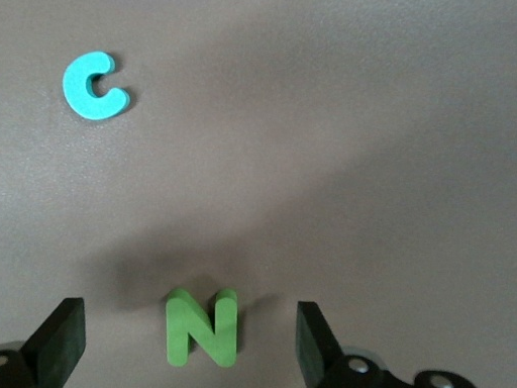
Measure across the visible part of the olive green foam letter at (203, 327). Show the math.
Real size ≈ 2.9 cm
Edge pixels: (167, 327), (236, 327)
Apparent size = 236 - 167 = 69 px
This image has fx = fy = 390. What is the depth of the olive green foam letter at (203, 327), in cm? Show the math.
Depth = focal length · real size / apparent size = 390 · 2.9 / 69 = 16.4 cm
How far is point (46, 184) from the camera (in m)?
0.16
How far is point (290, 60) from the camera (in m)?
0.15
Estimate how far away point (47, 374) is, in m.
0.12
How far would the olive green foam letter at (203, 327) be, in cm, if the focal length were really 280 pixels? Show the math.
Depth = focal length · real size / apparent size = 280 · 2.9 / 69 = 11.8 cm
